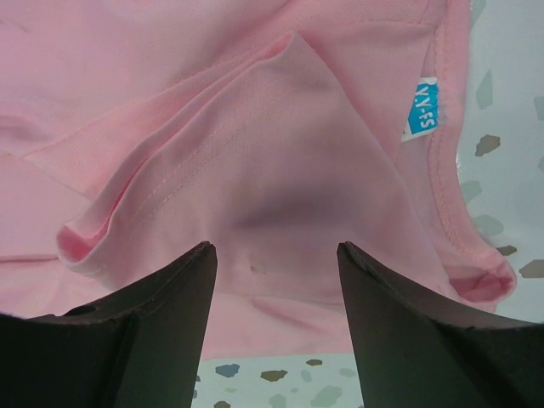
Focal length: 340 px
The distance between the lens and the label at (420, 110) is six inches.
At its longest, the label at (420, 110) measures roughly one inch.
